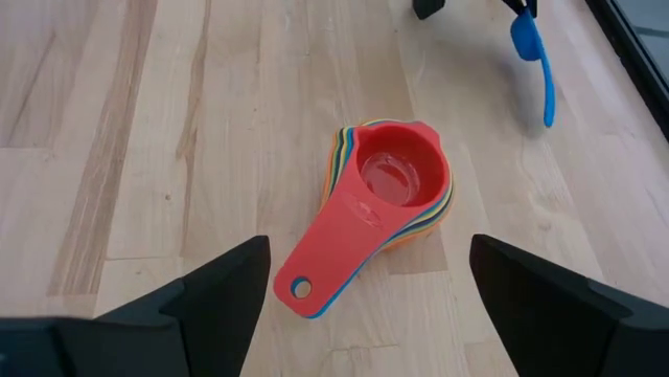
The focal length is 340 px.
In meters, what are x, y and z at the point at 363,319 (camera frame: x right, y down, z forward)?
(0.018, 0.087, 0.227)

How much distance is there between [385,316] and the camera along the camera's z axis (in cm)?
23.0

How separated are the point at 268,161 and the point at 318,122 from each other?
58 mm

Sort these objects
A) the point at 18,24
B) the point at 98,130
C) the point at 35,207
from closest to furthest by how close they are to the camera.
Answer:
1. the point at 35,207
2. the point at 98,130
3. the point at 18,24

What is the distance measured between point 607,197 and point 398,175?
23.4 cm

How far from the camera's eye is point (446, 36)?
0.371m

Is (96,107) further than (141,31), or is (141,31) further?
(141,31)

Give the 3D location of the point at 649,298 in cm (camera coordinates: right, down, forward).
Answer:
(25.9, 9.0, 27.7)

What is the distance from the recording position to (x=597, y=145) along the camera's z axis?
1.128 feet

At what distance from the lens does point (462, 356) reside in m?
0.228

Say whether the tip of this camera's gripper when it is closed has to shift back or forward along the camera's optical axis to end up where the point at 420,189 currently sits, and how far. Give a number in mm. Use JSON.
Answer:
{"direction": "forward", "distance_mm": 110}

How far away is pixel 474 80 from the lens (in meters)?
0.349

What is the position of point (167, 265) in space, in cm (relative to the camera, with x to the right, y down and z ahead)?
(-10.9, 4.8, 21.7)

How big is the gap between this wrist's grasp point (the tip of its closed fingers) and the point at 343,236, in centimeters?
7.2

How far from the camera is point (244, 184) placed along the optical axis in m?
0.251

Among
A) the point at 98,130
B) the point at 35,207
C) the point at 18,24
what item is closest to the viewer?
the point at 35,207

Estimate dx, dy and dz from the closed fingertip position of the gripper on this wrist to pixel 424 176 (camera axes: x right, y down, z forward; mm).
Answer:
(47, -27, 110)

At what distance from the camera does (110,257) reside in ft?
0.698

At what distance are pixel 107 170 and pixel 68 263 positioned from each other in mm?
66

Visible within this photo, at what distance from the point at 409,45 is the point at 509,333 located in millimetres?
327

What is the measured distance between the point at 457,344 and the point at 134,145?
0.889 ft

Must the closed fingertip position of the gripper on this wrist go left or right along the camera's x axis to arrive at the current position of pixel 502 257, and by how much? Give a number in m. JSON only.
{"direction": "right", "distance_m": 0.033}

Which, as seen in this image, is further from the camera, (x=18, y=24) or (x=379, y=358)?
(x=18, y=24)

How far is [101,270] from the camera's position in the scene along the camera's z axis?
8.21 inches

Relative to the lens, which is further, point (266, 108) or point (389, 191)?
point (266, 108)

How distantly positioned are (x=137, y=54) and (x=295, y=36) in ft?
0.459

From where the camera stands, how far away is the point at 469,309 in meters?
0.243
